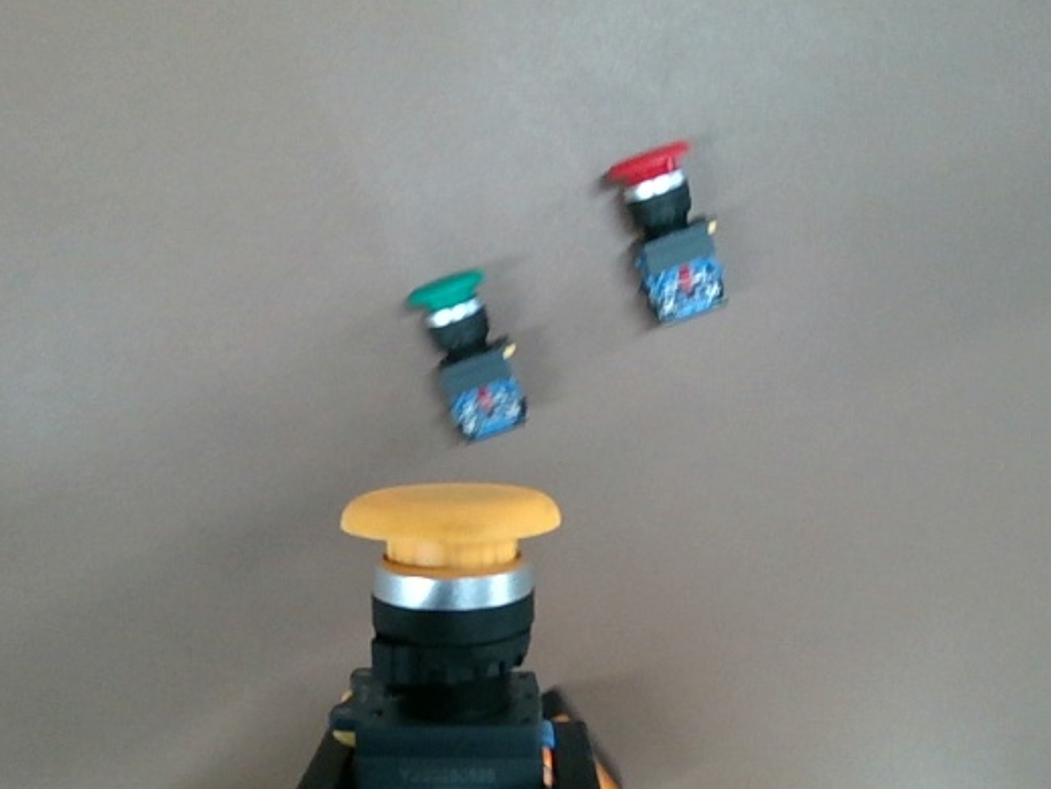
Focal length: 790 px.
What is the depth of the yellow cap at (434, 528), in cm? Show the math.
Real size ≈ 3.9 cm
Opposite edges: (342, 528), (556, 528)
Apparent size = 556 - 342 = 214 px
Depth = focal length * real size / apparent size = 790 * 3.9 / 214 = 14.4 cm
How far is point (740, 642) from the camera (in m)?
0.456
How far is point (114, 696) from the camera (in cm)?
45.5
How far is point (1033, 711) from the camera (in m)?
0.477
